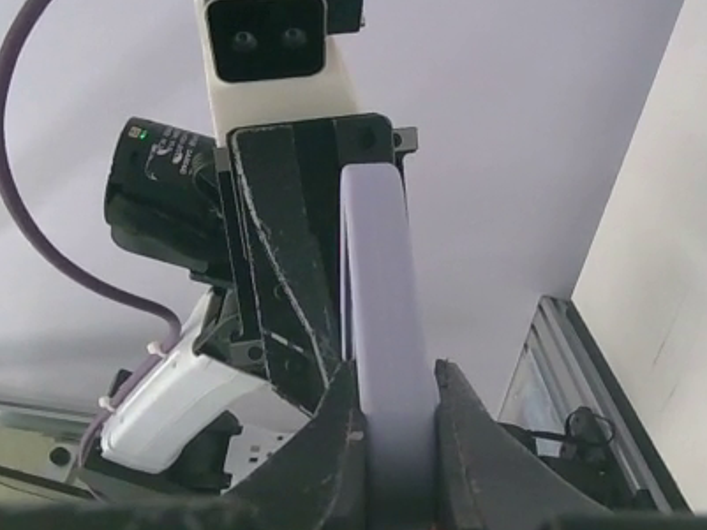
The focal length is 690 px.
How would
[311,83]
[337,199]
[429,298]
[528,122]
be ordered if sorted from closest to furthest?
1. [337,199]
2. [311,83]
3. [528,122]
4. [429,298]

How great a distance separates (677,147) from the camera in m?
0.596

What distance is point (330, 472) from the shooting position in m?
0.086

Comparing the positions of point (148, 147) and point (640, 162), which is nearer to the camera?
point (148, 147)

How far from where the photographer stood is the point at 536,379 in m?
0.822

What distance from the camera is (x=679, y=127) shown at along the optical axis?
0.600 metres

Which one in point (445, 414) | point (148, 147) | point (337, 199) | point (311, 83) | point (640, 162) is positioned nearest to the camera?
point (445, 414)

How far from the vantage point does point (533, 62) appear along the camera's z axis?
74.3cm

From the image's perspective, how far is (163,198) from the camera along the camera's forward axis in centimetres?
33.0

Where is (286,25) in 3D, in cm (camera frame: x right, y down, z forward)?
(-2.4, -8.8, 25.8)

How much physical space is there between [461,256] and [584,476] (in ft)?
1.103

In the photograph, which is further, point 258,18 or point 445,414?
point 258,18

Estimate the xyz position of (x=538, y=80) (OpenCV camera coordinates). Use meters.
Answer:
(0.205, -0.204, 0.751)

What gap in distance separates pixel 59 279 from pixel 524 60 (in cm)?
59.8

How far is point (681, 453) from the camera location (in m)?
0.498

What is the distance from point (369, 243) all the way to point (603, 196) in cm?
74.8

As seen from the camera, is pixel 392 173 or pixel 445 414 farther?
pixel 392 173

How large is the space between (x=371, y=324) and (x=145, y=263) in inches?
29.92

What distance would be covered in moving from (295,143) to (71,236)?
2.129 feet

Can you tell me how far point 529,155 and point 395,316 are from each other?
71.1cm

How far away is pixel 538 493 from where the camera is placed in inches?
2.99

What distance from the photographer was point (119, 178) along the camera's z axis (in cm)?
32.6

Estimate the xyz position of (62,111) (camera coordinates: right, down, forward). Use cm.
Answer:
(-30.7, -16.2, 76.4)
